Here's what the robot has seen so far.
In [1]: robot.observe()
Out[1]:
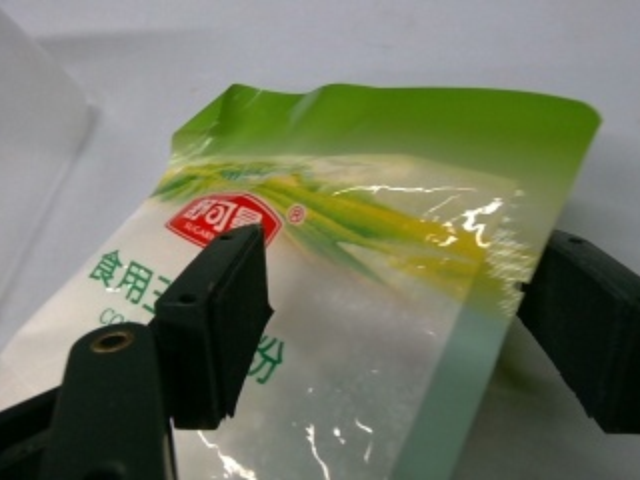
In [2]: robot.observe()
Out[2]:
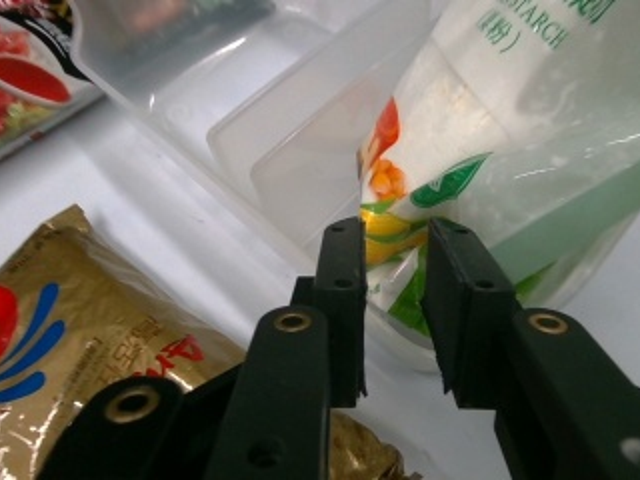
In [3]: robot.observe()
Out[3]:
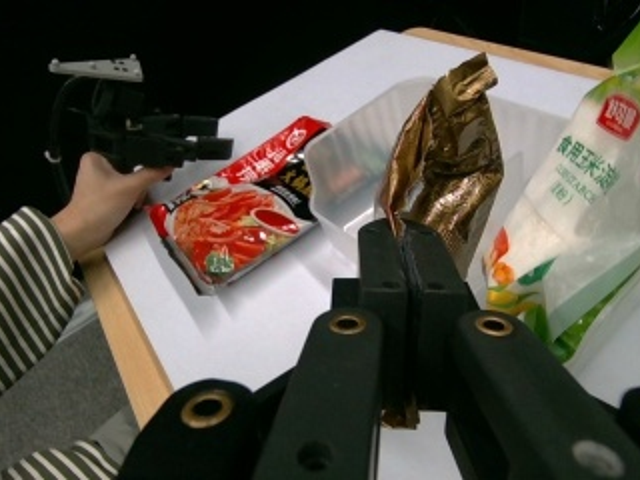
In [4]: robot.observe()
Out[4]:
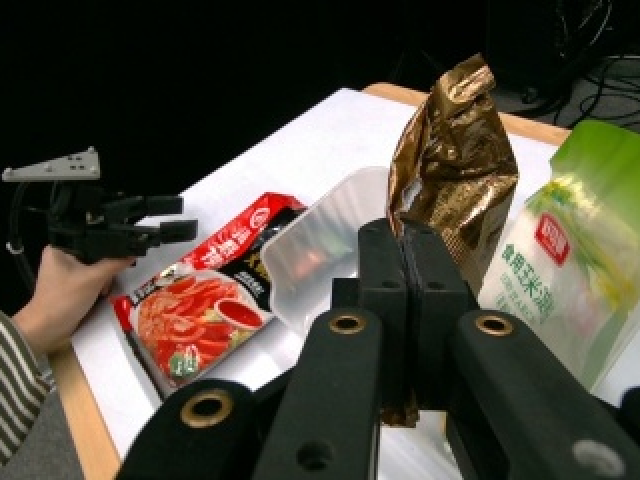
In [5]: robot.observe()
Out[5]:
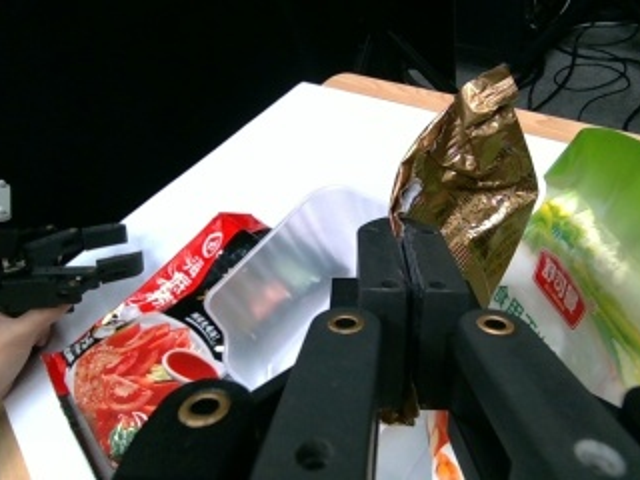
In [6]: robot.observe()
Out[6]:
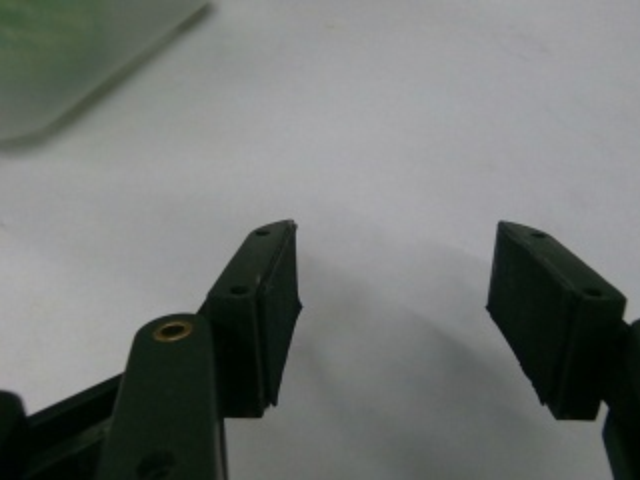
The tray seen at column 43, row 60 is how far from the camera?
0.142 m.
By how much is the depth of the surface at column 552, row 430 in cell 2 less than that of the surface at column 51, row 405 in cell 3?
1.155 m.
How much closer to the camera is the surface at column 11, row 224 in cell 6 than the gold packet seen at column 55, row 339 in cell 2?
0.027 m.
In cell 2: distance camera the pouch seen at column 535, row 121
0.104 m.
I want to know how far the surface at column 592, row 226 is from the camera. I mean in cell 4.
0.176 m.
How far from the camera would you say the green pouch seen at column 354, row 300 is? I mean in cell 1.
0.099 m.
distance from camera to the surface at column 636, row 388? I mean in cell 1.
0.065 m.
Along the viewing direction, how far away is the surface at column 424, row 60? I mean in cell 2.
0.145 m.
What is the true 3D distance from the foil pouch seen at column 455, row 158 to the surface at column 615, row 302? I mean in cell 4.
0.095 m.
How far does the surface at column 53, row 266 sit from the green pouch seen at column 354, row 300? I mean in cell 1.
0.155 m.
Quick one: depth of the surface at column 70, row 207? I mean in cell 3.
0.448 m.
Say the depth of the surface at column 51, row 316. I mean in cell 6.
0.119 m.
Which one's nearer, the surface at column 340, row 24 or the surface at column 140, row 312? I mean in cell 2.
The surface at column 140, row 312.
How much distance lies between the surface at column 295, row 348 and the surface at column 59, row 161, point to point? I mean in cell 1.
0.169 m.
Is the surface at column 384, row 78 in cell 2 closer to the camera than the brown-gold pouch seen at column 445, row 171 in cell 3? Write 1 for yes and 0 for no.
0
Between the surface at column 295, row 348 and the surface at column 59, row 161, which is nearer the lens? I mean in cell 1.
The surface at column 295, row 348.
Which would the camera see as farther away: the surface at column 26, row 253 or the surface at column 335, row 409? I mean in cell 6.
The surface at column 26, row 253.
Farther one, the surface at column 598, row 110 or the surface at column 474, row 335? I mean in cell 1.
The surface at column 598, row 110.
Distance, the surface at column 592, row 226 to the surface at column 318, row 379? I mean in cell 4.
0.166 m.
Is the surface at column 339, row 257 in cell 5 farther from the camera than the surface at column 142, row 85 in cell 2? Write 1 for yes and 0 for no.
1
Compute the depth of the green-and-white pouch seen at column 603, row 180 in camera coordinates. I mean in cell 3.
0.205 m.
